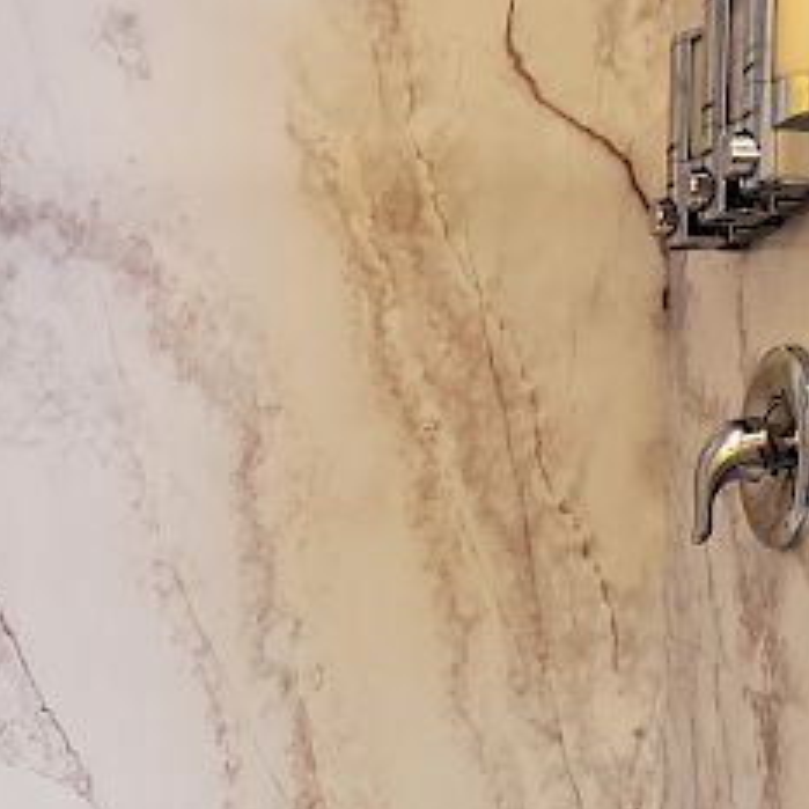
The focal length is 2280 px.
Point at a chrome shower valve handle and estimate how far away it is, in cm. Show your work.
Pixel: (769, 453)
Opposite edges: (703, 543), (800, 348)
Span in the image = √((800 − 703)² + (543 − 348)²) = 218 px
Actual span ≈ 15.1 cm
Distance = focal length × actual span ÷ span in the image = 2280 × 15.1 ÷ 218 = 157.9 cm
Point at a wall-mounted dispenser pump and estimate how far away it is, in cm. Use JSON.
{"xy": [769, 88], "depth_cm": 148.0}
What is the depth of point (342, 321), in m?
1.97
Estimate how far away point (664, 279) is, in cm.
196.7
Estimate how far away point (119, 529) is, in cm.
199.6
